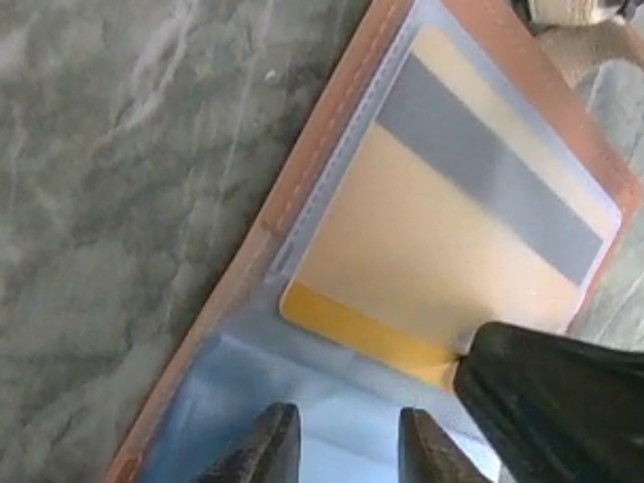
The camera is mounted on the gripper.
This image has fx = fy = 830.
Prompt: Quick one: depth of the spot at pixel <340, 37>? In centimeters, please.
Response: Depth: 14.2 centimeters.

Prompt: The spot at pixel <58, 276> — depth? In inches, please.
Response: Depth: 4.7 inches.

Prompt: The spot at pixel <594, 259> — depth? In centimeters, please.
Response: I'd say 20.1 centimeters.

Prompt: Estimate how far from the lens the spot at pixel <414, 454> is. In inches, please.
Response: I'd estimate 4.7 inches.

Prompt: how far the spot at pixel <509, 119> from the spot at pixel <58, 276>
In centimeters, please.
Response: I'd say 9.2 centimeters.

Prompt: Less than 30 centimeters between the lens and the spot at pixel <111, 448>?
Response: yes

